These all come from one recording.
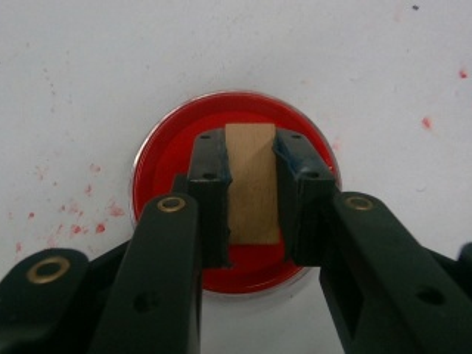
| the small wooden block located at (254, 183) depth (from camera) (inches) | 3.9 |
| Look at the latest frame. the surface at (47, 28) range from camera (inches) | 5.9 |
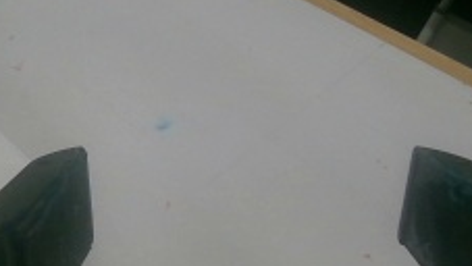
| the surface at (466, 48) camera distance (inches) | 62.5 |
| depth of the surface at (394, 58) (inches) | 16.2 |
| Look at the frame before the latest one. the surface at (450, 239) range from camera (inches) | 5.0 |
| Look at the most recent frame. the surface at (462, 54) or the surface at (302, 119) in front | surface at (302, 119) |
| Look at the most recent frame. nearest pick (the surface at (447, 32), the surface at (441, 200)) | surface at (441, 200) |
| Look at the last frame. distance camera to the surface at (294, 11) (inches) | 17.2 |
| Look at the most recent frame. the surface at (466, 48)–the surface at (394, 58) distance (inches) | 53.3 |
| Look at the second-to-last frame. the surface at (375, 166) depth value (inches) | 5.3 |
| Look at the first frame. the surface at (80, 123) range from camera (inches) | 5.5 |
